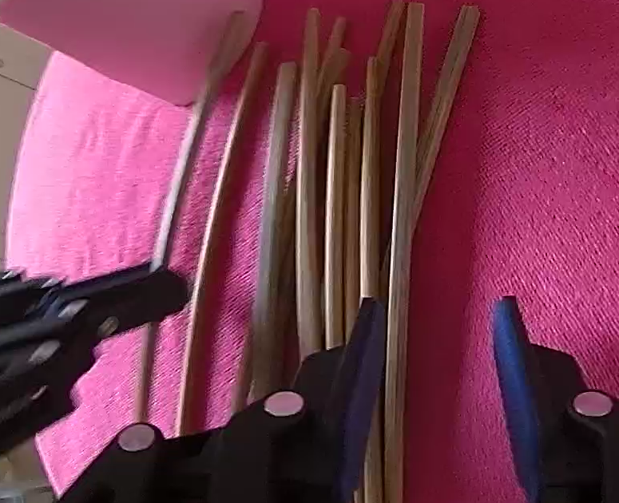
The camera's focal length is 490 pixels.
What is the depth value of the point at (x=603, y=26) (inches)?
~4.7 in

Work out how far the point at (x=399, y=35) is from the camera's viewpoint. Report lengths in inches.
~6.3 in

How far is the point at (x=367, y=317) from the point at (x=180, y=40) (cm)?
~14.0 cm

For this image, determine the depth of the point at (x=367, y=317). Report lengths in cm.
~11.0 cm

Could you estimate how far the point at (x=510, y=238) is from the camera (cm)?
~13.3 cm

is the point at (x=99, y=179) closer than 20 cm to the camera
no

